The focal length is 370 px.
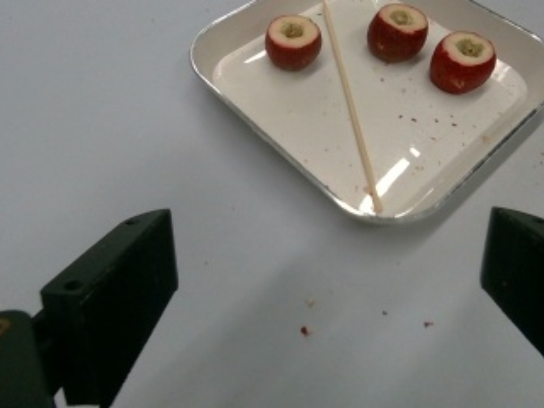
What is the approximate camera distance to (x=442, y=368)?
130mm

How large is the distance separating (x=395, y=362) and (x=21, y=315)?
0.384ft

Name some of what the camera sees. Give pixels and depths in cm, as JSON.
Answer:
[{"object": "thin wooden skewer", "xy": [351, 111], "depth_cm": 18.4}]

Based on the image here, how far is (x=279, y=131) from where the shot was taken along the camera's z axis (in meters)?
0.182

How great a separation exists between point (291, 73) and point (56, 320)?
0.171 metres

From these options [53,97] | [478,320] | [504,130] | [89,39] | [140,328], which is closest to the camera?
[140,328]

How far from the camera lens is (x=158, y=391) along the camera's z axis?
5.18 inches

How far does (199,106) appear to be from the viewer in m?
0.196

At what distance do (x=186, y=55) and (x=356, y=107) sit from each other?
104 millimetres

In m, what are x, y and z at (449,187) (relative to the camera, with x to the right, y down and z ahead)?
(0.074, -0.007, 0.149)

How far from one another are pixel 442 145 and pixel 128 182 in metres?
0.150

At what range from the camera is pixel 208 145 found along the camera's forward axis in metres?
0.183

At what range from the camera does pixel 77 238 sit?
0.532 ft

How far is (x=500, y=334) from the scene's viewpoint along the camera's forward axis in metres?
0.134

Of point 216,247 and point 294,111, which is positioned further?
point 294,111

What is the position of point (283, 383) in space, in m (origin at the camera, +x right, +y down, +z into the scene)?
(0.004, 0.064, 0.131)

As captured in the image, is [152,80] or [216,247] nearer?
[216,247]

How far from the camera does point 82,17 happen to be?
0.236 meters
